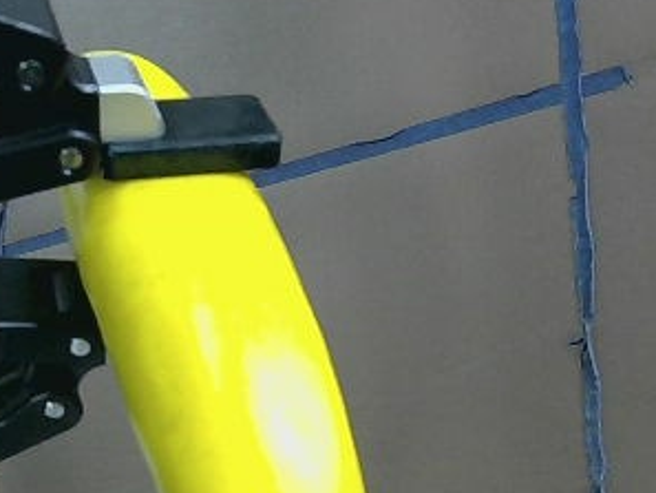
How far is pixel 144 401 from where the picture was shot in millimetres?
205

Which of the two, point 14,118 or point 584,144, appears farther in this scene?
point 584,144

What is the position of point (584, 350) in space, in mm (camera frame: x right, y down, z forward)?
(106, 44, 432)

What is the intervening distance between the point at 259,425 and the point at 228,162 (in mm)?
62

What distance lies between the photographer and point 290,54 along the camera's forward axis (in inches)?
22.26

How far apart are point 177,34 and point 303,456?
18.40 inches

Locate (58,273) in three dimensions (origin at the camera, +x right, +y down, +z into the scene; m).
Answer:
(-0.066, 0.006, 0.247)

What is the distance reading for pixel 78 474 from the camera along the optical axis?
1.934 feet

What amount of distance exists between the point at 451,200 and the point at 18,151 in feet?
0.983

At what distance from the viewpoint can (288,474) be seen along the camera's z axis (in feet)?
0.633

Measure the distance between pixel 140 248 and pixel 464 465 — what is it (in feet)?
0.898

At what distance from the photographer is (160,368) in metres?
0.204

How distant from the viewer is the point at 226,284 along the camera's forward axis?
21.0 centimetres

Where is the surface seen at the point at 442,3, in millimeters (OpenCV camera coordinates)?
(55, -117, 515)

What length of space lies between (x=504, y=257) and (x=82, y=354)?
10.20 inches

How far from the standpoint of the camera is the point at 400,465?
468 mm

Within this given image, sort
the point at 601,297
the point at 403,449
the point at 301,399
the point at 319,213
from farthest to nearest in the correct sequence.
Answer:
the point at 319,213 > the point at 403,449 > the point at 601,297 > the point at 301,399

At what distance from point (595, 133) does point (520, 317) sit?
0.276 ft

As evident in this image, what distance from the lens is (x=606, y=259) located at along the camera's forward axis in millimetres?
436

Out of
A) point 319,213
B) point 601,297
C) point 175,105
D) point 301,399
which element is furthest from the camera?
point 319,213

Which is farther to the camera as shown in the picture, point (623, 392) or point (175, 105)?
point (623, 392)

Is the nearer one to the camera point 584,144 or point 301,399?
point 301,399

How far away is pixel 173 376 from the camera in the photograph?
0.202 m
